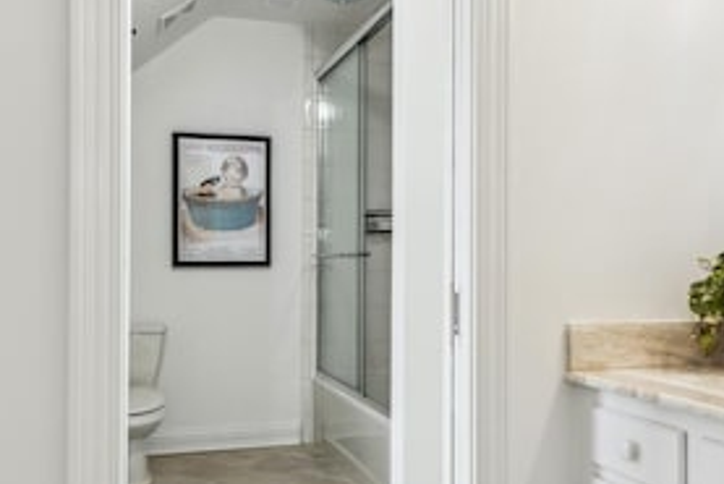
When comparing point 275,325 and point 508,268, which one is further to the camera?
point 275,325

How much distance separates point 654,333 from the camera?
5.59 feet

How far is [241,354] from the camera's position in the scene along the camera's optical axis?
170 inches

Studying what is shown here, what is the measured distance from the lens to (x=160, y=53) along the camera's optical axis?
14.0ft

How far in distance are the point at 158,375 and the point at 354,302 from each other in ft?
3.72

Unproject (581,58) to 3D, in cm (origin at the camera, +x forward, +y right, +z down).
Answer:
(170, 49, -41)

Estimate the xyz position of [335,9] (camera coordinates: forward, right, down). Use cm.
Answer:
(425, -15, -130)

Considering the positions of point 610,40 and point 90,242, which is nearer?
point 90,242

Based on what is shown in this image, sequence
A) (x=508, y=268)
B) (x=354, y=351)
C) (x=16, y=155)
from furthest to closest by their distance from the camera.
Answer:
(x=354, y=351)
(x=508, y=268)
(x=16, y=155)

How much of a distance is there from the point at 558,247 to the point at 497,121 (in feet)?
1.02

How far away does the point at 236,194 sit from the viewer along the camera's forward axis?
434 centimetres

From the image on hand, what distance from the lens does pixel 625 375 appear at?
1578 millimetres

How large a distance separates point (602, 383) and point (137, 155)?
3.28 meters

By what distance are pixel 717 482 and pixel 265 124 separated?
3.56 meters

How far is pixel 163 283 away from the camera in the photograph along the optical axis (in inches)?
166

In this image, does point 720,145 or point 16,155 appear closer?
point 16,155

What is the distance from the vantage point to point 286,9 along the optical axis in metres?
4.23

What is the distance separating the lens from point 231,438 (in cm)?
424

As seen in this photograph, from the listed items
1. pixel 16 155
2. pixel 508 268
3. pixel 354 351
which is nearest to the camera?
pixel 16 155

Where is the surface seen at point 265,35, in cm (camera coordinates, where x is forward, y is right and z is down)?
(445, -57, -121)

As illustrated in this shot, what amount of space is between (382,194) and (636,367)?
1.98m

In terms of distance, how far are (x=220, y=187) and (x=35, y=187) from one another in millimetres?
2991

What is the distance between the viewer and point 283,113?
446 cm
